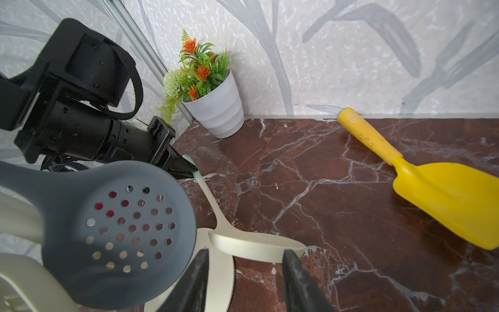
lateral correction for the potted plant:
Left: 8.8cm.
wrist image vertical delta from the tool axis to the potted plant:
Up: 5.5cm.
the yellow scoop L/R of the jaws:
Right.
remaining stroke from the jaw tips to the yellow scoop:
8.0cm.
